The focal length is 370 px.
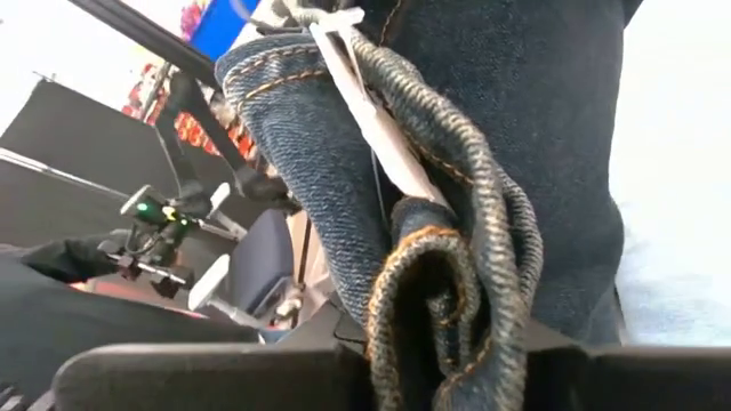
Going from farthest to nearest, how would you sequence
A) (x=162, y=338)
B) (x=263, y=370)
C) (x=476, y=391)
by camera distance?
(x=162, y=338)
(x=476, y=391)
(x=263, y=370)

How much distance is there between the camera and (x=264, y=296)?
171.1 cm

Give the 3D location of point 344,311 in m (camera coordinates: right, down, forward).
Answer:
(-0.004, 0.020, 0.069)

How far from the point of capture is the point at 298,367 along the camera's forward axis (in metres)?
0.03

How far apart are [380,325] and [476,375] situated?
19 mm

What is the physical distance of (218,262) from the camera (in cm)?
157.8

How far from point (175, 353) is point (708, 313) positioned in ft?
1.29

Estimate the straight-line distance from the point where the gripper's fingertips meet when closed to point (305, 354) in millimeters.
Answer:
75

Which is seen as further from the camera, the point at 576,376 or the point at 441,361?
the point at 441,361

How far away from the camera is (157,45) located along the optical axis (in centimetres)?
58.4

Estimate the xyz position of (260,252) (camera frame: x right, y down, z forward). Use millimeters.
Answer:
(-546, 238, 1889)

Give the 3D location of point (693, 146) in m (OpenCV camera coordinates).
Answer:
(0.312, -0.057, 0.347)

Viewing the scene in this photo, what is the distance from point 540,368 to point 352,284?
4.1 cm

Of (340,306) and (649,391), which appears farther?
(340,306)

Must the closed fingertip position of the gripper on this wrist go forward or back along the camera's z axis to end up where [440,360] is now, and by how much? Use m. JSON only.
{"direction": "back", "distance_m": 0.039}

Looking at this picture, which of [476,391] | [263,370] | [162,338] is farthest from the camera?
[162,338]

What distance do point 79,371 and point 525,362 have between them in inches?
1.99

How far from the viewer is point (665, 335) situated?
0.30 meters

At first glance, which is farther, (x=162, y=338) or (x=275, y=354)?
(x=162, y=338)

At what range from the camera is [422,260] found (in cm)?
6.5

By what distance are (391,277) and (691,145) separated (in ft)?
1.40

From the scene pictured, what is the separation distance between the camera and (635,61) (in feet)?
1.41

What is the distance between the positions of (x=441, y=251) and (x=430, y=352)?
21mm

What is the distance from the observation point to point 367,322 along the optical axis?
0.211ft

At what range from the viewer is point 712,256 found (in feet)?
0.99

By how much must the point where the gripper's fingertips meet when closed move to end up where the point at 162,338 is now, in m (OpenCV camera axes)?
(-0.439, 0.258, 0.655)
